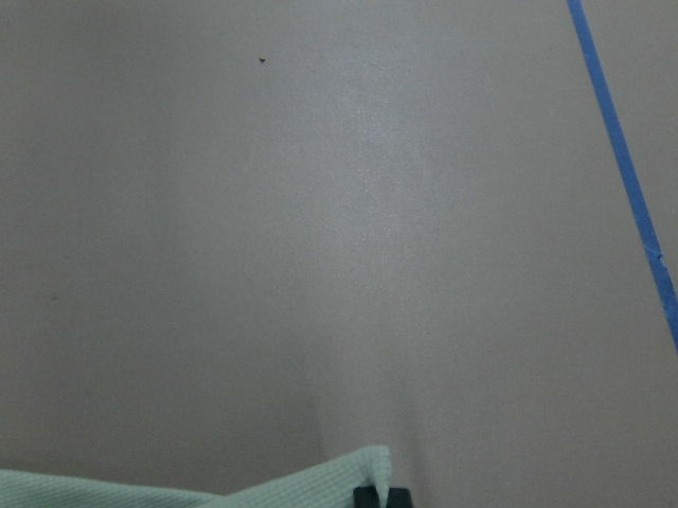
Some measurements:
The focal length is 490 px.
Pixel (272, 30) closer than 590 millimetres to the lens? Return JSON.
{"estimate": true}
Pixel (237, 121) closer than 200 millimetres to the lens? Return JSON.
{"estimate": false}
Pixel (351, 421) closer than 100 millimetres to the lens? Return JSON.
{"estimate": false}
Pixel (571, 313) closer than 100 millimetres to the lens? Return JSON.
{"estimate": false}
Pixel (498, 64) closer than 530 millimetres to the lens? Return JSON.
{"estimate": true}
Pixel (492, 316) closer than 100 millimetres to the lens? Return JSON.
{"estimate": false}
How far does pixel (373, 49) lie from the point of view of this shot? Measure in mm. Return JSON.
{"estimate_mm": 310}
